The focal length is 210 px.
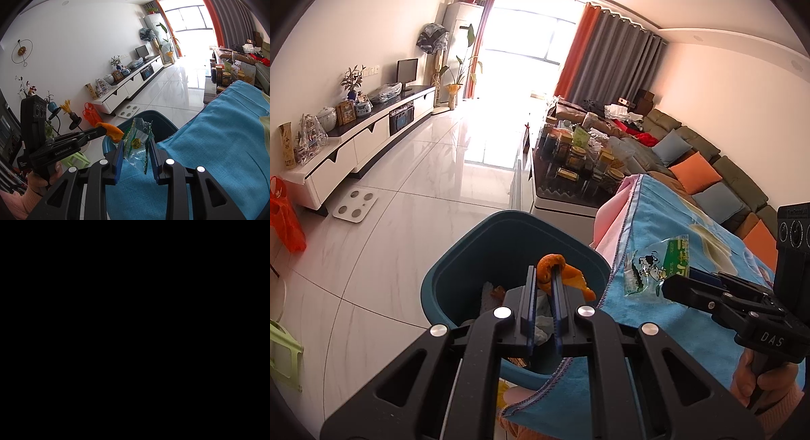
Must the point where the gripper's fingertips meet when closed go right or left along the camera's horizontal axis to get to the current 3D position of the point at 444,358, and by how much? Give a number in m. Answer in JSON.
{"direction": "left", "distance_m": 0.033}

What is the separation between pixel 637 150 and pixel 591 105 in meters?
1.150

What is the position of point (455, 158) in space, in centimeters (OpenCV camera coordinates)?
(-69.5, -46.8, 154.3)

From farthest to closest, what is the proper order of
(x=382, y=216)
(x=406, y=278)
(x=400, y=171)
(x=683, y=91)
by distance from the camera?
(x=683, y=91) > (x=400, y=171) > (x=382, y=216) > (x=406, y=278)

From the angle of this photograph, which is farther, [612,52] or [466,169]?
[612,52]

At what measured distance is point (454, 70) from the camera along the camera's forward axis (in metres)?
2.178

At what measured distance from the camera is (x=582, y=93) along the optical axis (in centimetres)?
289.8

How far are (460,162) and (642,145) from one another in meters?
1.832

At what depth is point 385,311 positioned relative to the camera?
1.924 feet

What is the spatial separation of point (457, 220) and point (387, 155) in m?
1.005

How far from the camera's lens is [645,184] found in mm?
360

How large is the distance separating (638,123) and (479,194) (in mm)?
2350

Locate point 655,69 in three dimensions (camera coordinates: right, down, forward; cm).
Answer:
(195.8, -248.4, 242.2)

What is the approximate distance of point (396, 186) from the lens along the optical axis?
1.110 metres

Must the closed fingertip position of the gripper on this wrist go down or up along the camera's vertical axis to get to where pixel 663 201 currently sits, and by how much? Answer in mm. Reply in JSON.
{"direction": "up", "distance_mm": 62}

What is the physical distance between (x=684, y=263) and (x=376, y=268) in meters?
1.046

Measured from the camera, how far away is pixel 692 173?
4.862ft

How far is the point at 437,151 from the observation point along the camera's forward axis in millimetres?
1553

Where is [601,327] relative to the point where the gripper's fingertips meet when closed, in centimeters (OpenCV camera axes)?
(2.3, 0.6, -6.5)

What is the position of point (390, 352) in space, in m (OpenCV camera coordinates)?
(-0.549, 0.502, 0.479)

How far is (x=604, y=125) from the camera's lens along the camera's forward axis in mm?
2083

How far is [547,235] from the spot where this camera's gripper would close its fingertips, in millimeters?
109

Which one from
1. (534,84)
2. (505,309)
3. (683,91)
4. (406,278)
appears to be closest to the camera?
(505,309)

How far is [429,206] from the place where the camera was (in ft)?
3.550

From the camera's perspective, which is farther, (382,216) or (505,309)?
(382,216)

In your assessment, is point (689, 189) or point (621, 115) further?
point (621, 115)

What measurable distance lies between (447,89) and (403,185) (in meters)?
1.994
